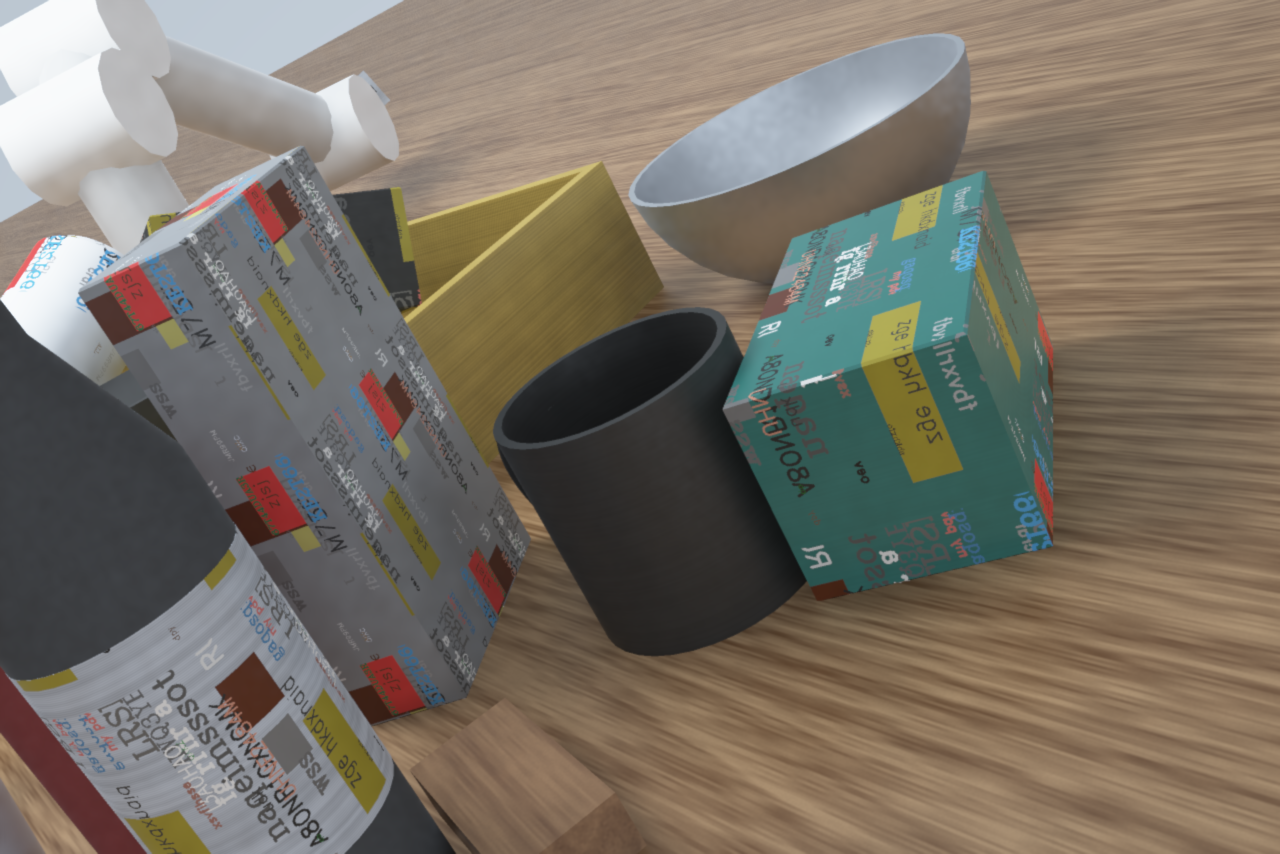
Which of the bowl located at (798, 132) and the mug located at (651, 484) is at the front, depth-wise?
the mug
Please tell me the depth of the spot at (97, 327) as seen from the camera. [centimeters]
81.5 centimetres
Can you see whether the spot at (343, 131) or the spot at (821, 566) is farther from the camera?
the spot at (343, 131)
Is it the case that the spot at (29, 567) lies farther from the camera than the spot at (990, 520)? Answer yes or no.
no
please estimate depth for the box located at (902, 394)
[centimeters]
36.7 centimetres
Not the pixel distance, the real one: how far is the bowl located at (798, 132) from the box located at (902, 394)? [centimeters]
38.2 centimetres
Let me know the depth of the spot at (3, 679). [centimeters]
36.7 centimetres
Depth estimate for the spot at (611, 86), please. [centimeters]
138.3 centimetres
